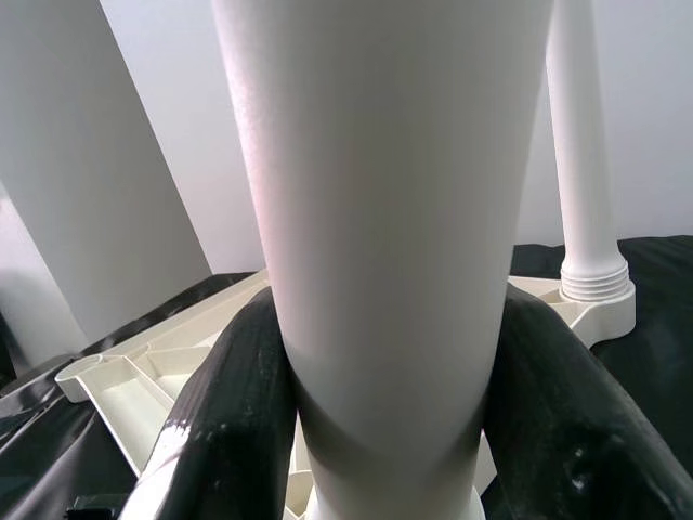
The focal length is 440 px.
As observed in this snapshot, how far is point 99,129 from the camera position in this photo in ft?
2.932

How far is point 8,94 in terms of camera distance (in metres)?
0.789

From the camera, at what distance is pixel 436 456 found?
0.068m

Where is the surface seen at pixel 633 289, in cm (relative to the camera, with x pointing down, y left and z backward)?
(2.8, -23.5, -34.8)

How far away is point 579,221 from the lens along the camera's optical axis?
33.6 cm

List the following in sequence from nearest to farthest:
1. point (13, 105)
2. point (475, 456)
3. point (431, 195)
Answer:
point (431, 195) → point (475, 456) → point (13, 105)

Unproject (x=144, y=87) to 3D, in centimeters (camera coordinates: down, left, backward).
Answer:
(-32.3, 38.7, -83.0)

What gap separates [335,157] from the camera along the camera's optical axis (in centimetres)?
5.3

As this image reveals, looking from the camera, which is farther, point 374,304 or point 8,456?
point 8,456

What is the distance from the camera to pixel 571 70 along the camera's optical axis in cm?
31.0

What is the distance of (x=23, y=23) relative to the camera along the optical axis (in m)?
0.800

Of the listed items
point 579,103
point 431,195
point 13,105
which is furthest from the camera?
point 13,105

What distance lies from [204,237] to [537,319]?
3.052ft

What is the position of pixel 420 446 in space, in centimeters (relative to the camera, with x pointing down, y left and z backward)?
(3.0, -1.2, -6.7)

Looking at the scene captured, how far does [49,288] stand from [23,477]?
564 mm

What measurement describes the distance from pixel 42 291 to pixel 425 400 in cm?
100.6

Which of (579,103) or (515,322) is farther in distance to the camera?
(579,103)

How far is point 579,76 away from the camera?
0.309m

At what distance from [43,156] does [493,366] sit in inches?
38.94

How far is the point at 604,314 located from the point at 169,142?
811 mm

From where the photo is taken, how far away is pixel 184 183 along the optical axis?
0.892m

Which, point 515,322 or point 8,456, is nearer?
point 515,322

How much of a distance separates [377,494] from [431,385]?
0.081ft
